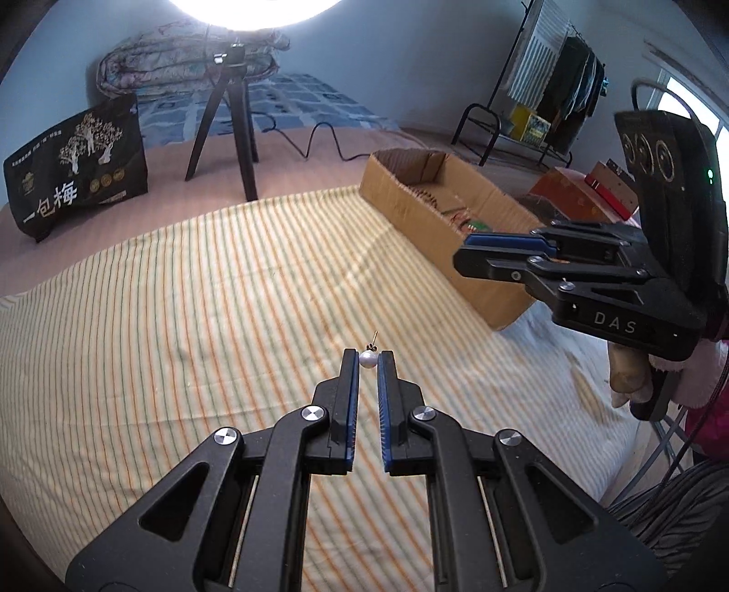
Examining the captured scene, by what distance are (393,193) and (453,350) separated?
0.180 m

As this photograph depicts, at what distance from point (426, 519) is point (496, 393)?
5.04 inches

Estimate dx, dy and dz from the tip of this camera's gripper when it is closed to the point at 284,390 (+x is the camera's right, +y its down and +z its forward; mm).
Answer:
(-57, 38, 53)

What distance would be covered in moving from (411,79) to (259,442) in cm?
205.6

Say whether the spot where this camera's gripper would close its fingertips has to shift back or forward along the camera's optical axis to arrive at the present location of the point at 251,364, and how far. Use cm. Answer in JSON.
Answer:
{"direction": "forward", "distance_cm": 5.9}

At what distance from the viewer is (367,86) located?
4.727ft

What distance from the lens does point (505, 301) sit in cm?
24.1

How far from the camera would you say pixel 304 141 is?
0.457m

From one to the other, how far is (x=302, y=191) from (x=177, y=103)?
2.349ft

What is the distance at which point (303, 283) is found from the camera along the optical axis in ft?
0.815

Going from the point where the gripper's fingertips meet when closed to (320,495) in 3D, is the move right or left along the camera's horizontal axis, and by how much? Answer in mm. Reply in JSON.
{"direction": "left", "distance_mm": 28}

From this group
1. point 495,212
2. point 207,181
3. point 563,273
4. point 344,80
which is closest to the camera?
point 563,273

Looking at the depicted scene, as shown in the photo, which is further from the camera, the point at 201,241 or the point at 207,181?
the point at 207,181

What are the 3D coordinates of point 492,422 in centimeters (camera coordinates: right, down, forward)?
(10.8, 11.5, 20.1)

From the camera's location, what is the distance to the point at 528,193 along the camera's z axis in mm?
1459

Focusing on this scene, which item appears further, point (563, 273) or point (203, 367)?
point (203, 367)

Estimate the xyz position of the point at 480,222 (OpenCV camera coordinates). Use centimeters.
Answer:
(17.1, -9.7, 38.7)

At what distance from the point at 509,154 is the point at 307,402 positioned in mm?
2697

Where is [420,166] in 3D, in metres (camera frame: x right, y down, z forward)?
(0.085, -0.186, 0.401)

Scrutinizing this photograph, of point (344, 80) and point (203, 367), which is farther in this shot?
point (344, 80)

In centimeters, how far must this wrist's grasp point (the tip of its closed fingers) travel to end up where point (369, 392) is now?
8.1

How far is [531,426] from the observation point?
204mm

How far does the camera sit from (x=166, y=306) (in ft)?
0.641

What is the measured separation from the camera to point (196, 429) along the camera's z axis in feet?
0.478

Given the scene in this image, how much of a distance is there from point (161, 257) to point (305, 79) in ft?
4.095

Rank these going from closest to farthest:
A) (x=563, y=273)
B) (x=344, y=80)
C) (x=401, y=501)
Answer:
1. (x=563, y=273)
2. (x=401, y=501)
3. (x=344, y=80)

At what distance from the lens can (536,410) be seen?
21.6 centimetres
